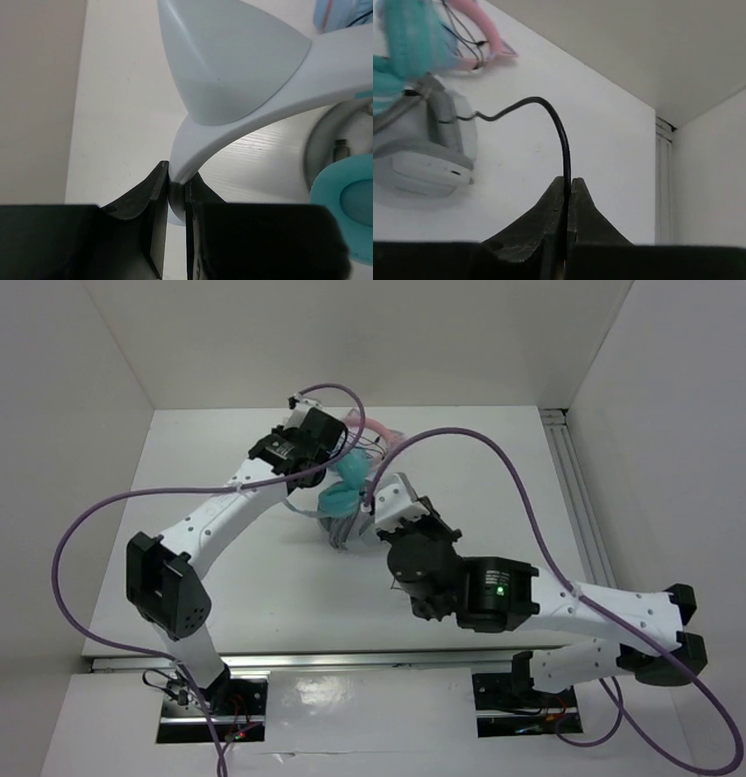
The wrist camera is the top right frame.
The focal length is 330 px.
> How much distance separates the camera from the point at x=438, y=149 in m?
approx. 0.419 meters
> I wonder if the point at x=456, y=127 is further away from the camera than the point at x=442, y=2.
no
> Camera distance of the point at x=560, y=91 in m?
approx. 0.717 meters
